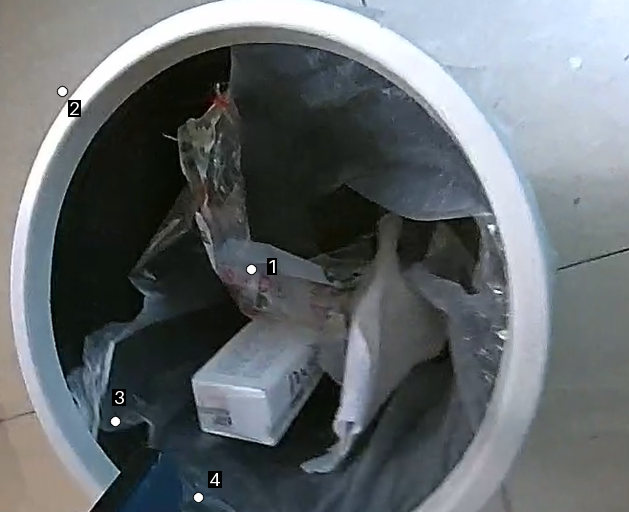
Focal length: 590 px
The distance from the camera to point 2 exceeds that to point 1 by 30 cm.
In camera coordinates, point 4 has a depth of 26 cm.
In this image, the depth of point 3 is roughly 27 cm.
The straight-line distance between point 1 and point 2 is 43 cm.
